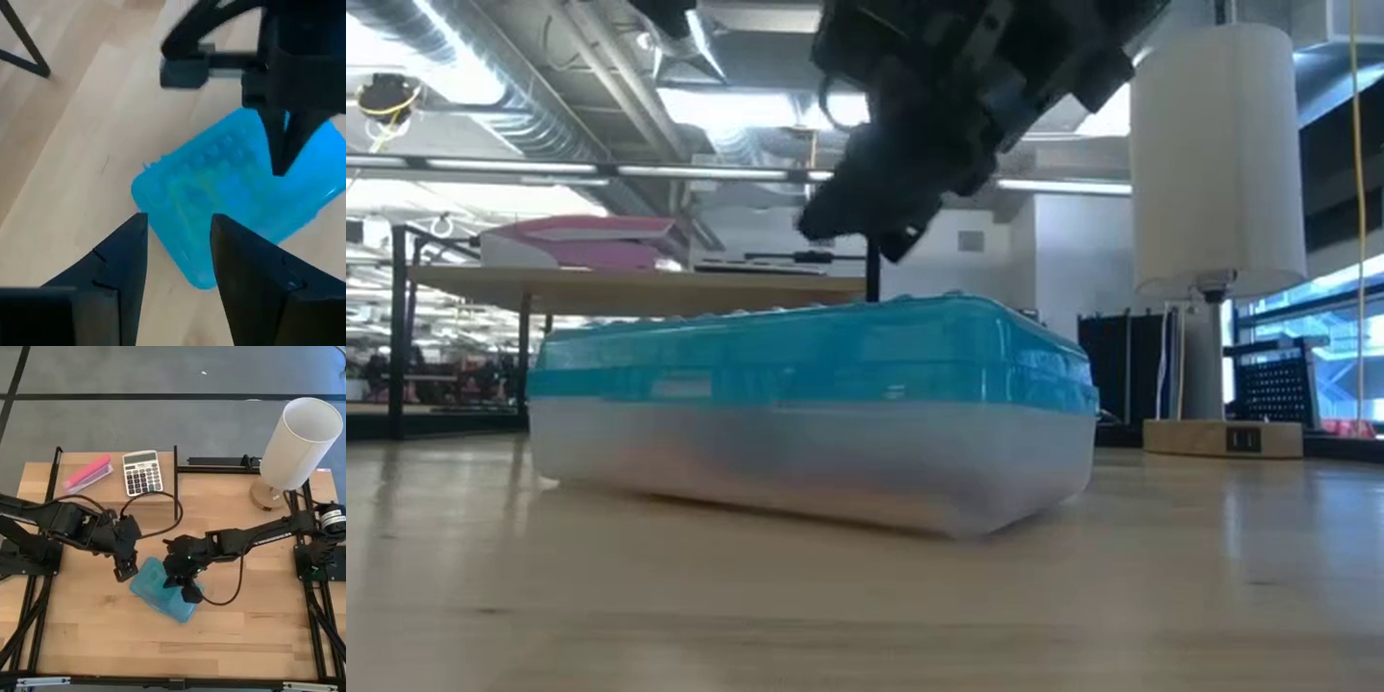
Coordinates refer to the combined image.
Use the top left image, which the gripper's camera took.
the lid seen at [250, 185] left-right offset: right by 8.5 cm
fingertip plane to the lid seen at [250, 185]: 18.5 cm
